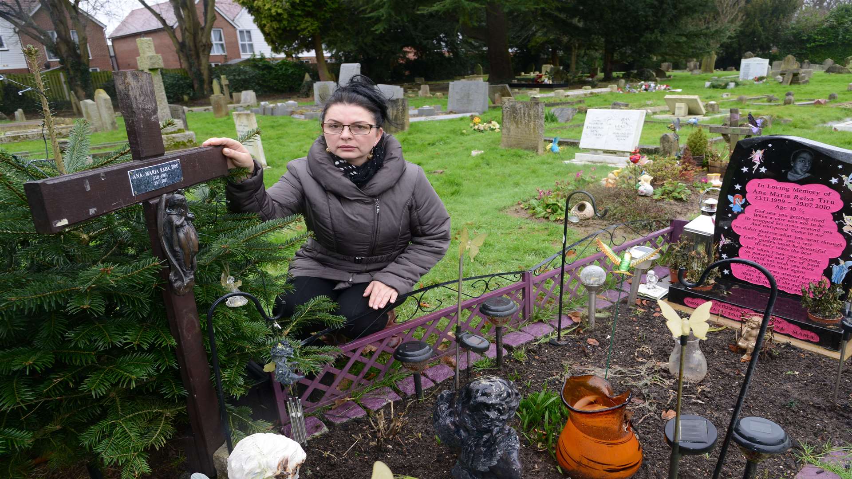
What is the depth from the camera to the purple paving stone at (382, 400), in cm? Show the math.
Edge pixels: (362, 405), (394, 391)
Real span across the line of sight: about 17.9 cm
Span in pixels = sqrt((394 - 362)^2 + (405 - 391)^2) = 35 px
Focal length: about 510 px
Depth = focal length * real span / span in pixels = 510 * 17.9 / 35 = 260.8 cm
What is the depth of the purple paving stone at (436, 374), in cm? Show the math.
Edge pixels: (427, 378), (451, 368)
Real span across the line of sight: about 14.8 cm
Span in pixels = sqrt((451 - 427)^2 + (378 - 368)^2) = 26 px
Depth = focal length * real span / span in pixels = 510 * 14.8 / 26 = 290.3 cm
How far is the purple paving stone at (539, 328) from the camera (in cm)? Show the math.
Edge pixels: (521, 330), (554, 329)
Real span across the line of sight: about 21.5 cm
Span in pixels = sqrt((554 - 521)^2 + (330 - 329)^2) = 33 px
Depth = focal length * real span / span in pixels = 510 * 21.5 / 33 = 332.3 cm
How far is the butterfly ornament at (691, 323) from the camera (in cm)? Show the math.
Edge pixels: (657, 304), (712, 304)
Real span across the line of sight: about 15.2 cm
Span in pixels = 712 - 657 = 55 px
Depth = focal length * real span / span in pixels = 510 * 15.2 / 55 = 140.9 cm
